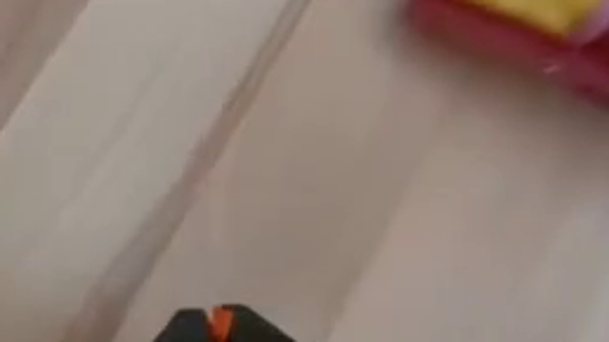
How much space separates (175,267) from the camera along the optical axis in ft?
0.587

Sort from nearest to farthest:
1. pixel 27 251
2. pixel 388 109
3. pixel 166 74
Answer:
pixel 27 251
pixel 166 74
pixel 388 109

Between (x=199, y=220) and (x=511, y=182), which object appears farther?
(x=511, y=182)

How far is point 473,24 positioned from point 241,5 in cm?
6.0

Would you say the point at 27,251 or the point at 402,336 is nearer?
the point at 27,251

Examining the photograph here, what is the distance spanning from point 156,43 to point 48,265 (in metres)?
0.060

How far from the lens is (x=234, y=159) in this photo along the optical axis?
0.189 metres

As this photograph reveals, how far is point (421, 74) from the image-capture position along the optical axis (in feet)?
0.709

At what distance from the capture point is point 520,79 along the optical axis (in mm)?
230

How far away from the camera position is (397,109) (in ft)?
0.694

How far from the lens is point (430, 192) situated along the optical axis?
8.37 inches

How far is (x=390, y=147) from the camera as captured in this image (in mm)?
209

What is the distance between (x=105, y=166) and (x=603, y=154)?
0.143 m

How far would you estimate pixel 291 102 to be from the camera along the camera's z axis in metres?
0.198

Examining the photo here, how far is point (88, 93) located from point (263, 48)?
47mm

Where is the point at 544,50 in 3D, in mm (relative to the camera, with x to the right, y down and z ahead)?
(59, -30, 215)

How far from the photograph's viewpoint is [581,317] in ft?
0.749

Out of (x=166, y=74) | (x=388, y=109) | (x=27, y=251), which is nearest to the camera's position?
(x=27, y=251)

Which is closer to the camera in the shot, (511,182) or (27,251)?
(27,251)

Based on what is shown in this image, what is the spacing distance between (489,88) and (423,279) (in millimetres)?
56

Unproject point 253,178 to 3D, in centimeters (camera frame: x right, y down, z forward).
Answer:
(-1.3, 0.2, 19.1)

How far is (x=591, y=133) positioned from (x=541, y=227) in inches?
1.28

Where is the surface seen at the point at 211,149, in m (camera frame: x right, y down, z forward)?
(-0.023, -0.005, 0.187)
